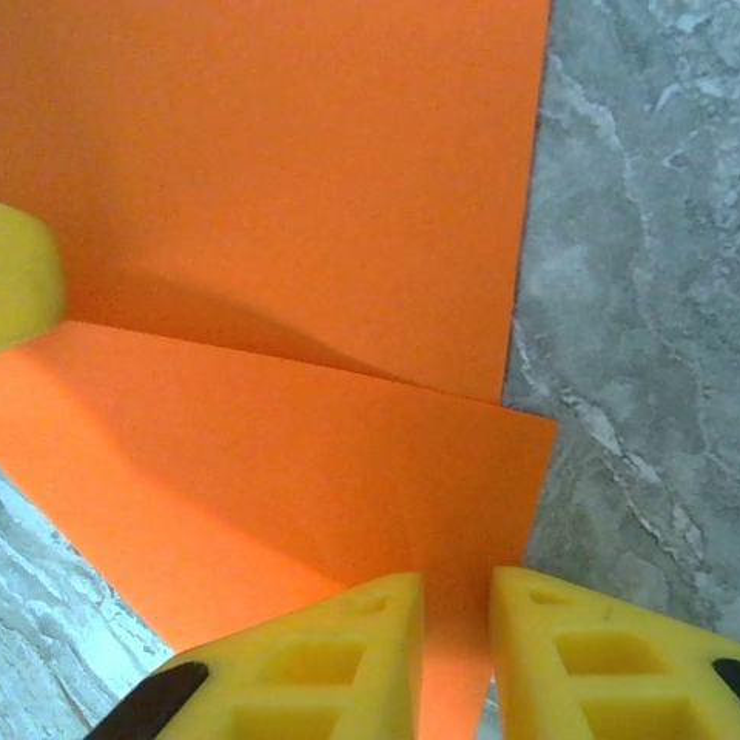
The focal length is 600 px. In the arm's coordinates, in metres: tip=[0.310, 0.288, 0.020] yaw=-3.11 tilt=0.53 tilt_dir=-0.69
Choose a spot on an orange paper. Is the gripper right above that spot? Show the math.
Orange paper: at (279, 178)
Spot straight below the gripper: (467, 592)
Offset right in the picture ~ -0.027 m
Offset up in the picture ~ 0.065 m
Picture right, in the arm's axes = (cos(yaw), sin(yaw)) = (cos(-3.11), sin(-3.11)) = (-1.000, -0.032)
Picture up, in the arm's axes = (-sin(yaw), cos(yaw)) = (0.032, -1.000)
Move = offset right * picture right + offset up * picture up = -0.027 * (-1.000, -0.032) + 0.065 * (0.032, -1.000) = (0.029, -0.064) m
New position = tip + move = (0.310, 0.288) + (0.029, -0.064) = (0.339, 0.224) m
Distance to move = sqrt(0.029**2 + (-0.064)**2) = 0.070 m
Lined up (within 0.02 m)? 0.070 >= 0.02, so no
